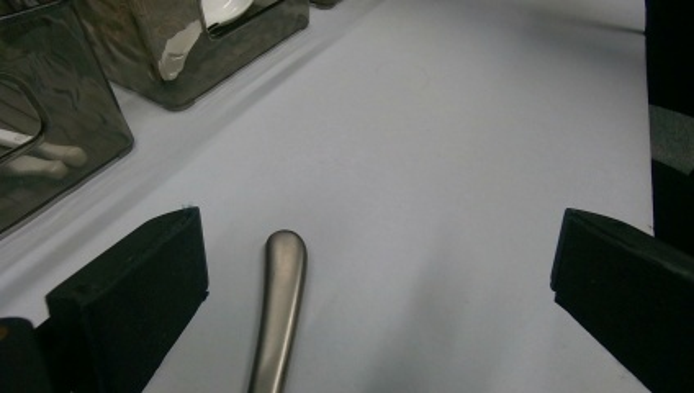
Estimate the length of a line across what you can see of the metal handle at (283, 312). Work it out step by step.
True size ≈ 1.4 cm
Edges: (262, 310), (298, 314)
Size in the image = √((298 - 262)² + (314 - 310)²) = 36 px
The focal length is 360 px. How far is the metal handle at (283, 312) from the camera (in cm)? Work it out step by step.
Depth = focal length × true size / size in the image = 360 × 1.4 / 36 = 14.0 cm
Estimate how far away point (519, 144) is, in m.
0.223
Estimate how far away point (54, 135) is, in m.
0.154
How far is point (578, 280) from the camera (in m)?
0.076
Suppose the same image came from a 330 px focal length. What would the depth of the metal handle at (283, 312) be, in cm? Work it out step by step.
Depth = focal length × true size / size in the image = 330 × 1.4 / 36 = 12.8 cm
